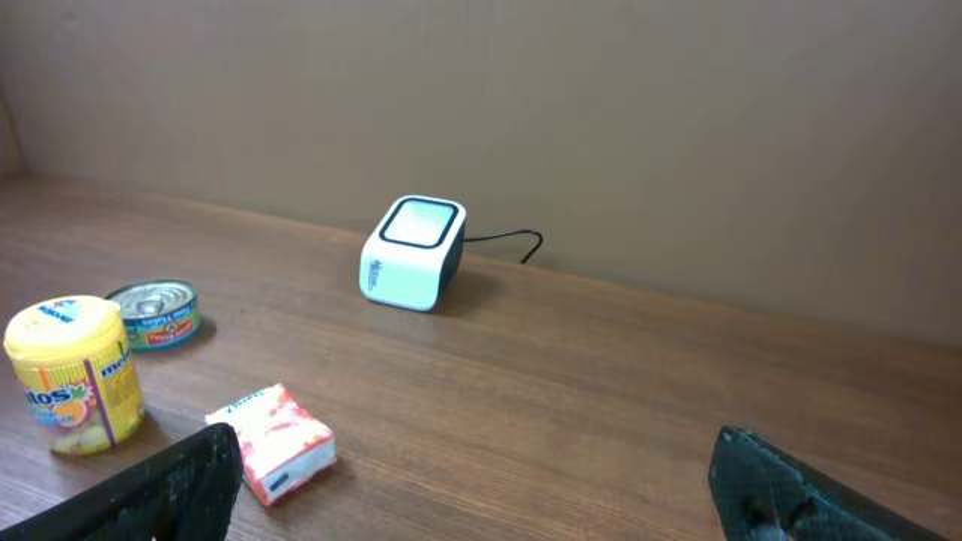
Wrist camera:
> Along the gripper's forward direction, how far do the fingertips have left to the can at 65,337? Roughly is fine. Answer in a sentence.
Projected onto the approach axis, the distance from the fingertips to the can at 65,337 comes to 17 cm.
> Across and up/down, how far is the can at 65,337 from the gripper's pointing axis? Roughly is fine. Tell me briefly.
Go 25 cm to the left and 9 cm down.
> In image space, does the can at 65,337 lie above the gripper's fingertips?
Yes.
